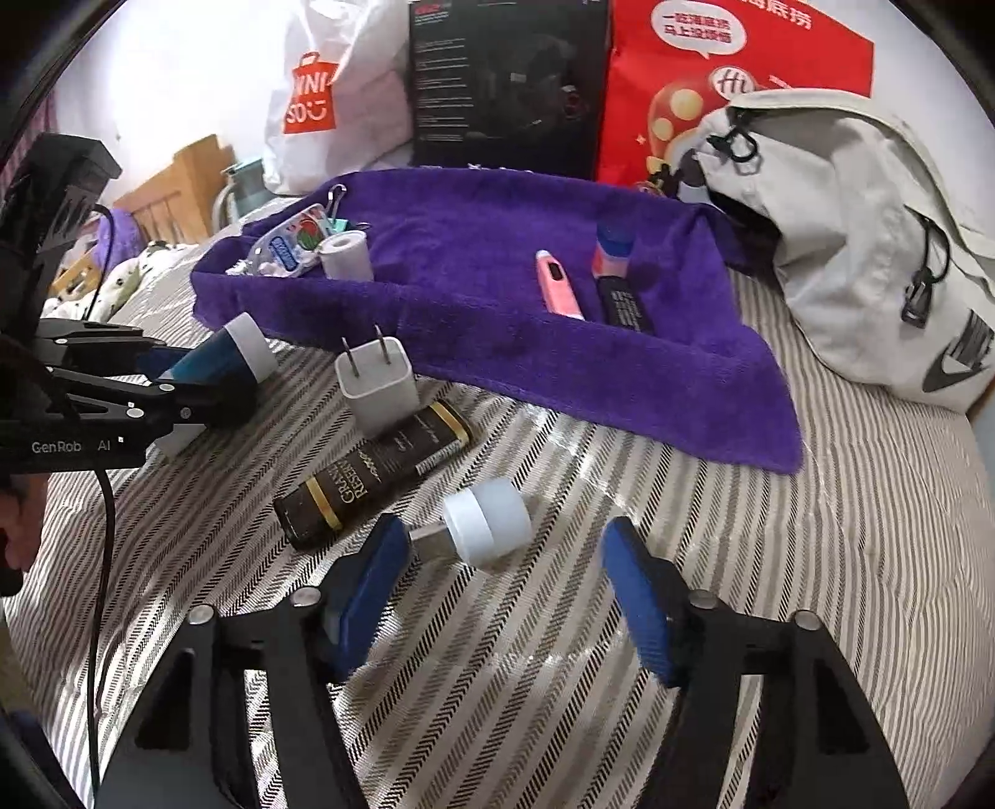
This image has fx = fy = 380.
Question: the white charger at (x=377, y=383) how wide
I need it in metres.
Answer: 0.027m

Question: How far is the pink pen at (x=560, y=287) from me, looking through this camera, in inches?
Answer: 7.1in

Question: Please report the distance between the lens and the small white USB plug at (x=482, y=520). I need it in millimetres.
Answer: 103mm

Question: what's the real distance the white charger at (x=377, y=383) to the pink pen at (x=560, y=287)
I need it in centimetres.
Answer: 10.4cm

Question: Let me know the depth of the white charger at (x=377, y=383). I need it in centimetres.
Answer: 12.9cm

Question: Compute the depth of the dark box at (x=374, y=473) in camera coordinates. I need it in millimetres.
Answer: 126mm

